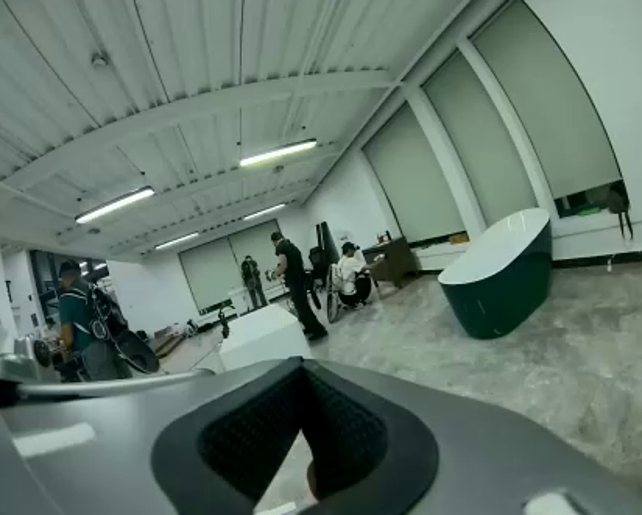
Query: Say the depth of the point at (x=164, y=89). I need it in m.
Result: 1.54 meters
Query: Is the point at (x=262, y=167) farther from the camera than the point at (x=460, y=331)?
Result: Yes
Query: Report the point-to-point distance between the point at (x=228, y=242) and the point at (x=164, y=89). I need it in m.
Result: 3.69 meters
